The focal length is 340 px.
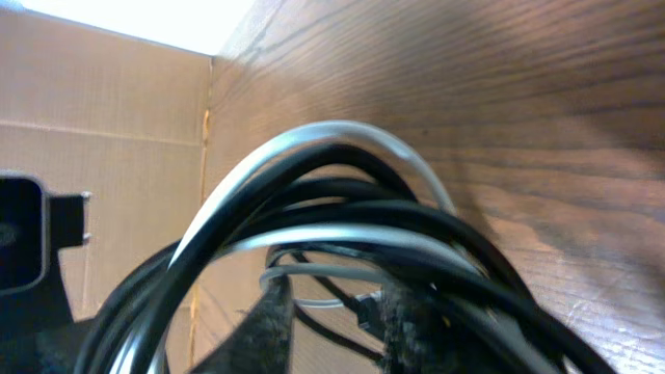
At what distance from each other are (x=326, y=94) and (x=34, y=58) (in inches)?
25.47

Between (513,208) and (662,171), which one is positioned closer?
(662,171)

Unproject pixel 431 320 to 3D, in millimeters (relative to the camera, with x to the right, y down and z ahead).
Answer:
(21, 27, 68)

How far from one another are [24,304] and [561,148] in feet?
0.747

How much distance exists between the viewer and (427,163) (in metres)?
0.220

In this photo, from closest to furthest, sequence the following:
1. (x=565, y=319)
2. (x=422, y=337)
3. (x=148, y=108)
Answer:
(x=422, y=337) → (x=565, y=319) → (x=148, y=108)

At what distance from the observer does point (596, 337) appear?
0.137 meters

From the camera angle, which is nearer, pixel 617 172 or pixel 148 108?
pixel 617 172

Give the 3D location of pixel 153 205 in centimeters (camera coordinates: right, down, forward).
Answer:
(-39.2, 4.4, 74.7)

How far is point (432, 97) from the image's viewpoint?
22.1cm

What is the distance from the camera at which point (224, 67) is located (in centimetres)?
69.7

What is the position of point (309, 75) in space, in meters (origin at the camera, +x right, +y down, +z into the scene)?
(-0.022, -0.122, 0.372)

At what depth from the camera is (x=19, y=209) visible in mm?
118

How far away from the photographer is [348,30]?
311 mm

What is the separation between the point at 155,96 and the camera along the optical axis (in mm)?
743

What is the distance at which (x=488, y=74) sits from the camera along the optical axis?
7.37 inches

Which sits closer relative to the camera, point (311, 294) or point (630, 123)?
point (630, 123)

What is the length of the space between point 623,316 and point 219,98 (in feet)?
2.389

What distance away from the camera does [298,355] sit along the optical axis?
35.0 cm

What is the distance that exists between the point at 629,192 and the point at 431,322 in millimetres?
121

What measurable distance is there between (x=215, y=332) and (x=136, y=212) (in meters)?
0.320

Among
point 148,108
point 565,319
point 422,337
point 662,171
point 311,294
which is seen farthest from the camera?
point 148,108

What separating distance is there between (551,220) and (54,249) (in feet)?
0.692
